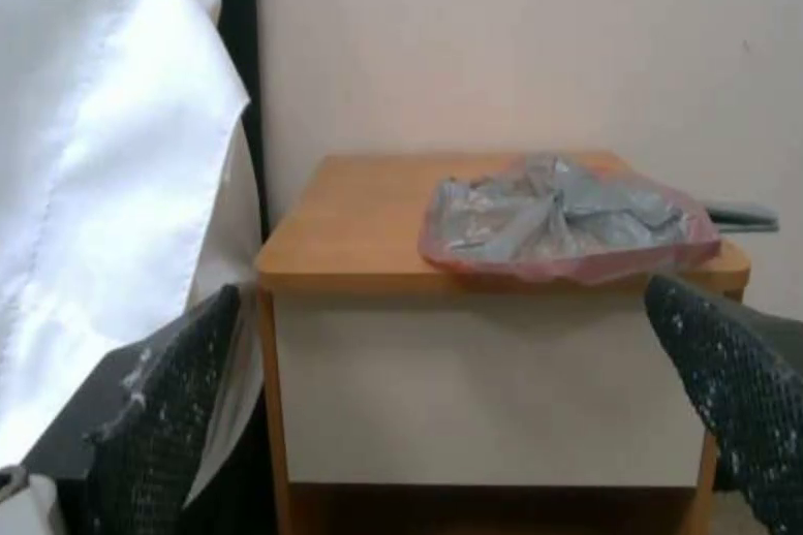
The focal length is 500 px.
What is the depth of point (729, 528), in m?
0.768
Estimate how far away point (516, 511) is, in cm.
71.7
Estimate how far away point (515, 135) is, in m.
0.706
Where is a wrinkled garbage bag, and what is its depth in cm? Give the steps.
Position in the image: (552, 218)
Endpoints: (428, 211), (714, 227)
Size in pixels = sqrt((714 - 428)^2 + (227 - 211)^2) = 286 px
Actual size ≈ 23.8 cm
Depth = focal length * actual size / size in pixels = 500 * 23.8 / 286 = 41.6 cm
